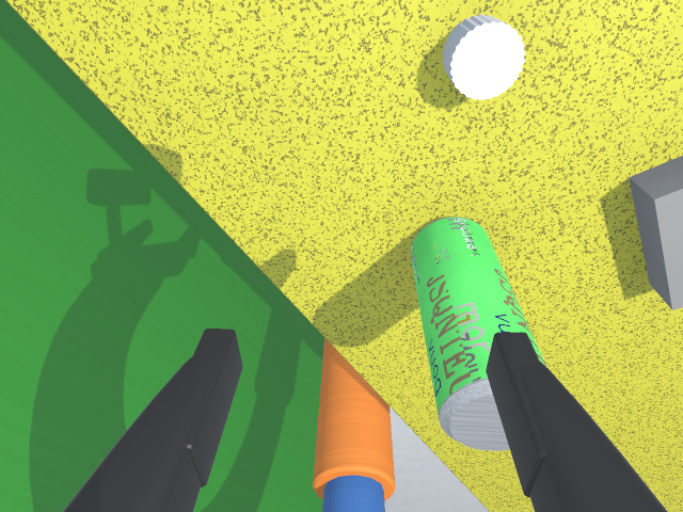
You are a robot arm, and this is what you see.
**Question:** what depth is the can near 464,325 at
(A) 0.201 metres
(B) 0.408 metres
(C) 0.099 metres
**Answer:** A

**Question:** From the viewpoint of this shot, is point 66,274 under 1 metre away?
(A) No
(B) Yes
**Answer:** B

